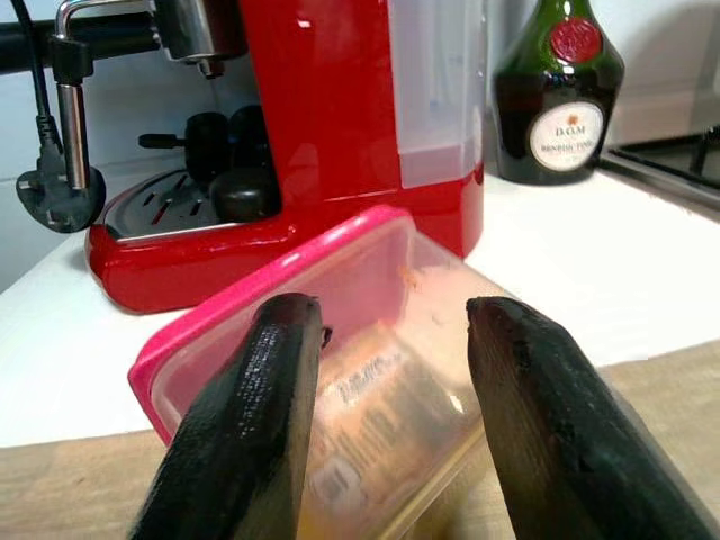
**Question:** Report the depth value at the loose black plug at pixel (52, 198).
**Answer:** About 27.7 centimeters.

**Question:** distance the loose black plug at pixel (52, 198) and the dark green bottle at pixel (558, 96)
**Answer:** About 36.4 centimeters.

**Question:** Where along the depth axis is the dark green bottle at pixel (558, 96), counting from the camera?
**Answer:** About 35.1 centimeters.

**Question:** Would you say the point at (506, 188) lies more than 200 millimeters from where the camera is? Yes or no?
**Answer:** Yes.

